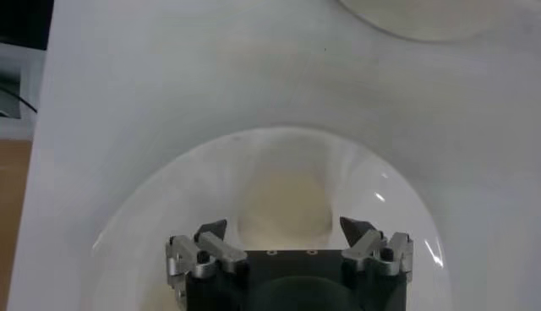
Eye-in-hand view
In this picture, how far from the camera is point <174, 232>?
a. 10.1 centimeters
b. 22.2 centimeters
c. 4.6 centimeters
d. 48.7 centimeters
b
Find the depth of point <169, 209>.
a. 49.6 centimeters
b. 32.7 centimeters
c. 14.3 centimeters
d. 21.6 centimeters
d
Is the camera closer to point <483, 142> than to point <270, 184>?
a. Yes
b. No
b
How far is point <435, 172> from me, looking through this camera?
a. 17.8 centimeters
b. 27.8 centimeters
b
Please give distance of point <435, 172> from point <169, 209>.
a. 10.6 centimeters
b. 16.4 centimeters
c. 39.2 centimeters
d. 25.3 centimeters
d
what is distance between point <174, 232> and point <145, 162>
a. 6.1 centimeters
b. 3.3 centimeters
a
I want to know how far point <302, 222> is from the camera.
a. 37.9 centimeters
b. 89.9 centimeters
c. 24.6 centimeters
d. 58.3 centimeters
c
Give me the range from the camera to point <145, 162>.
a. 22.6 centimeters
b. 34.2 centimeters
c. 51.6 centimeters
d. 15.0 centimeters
a
